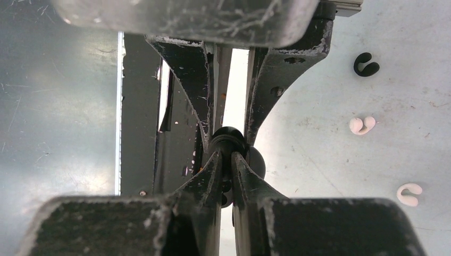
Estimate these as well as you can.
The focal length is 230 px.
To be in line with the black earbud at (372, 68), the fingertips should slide 16.2 centimeters right.
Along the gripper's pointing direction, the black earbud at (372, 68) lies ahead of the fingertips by 13.2 centimeters.
